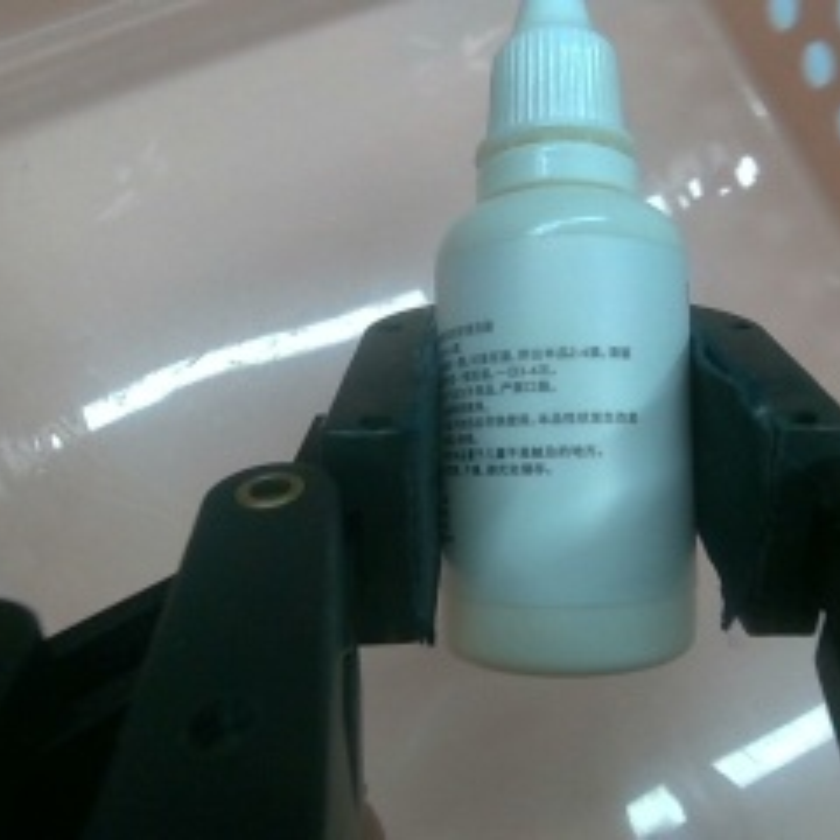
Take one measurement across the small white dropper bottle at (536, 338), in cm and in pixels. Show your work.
True size ≈ 3.4 cm
Endpoints: (439, 341), (688, 334)
Apparent size = √((688 - 439)² + (341 - 334)²) = 249 px
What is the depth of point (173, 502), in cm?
15.0
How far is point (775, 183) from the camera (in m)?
0.172
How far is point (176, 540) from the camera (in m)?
0.148
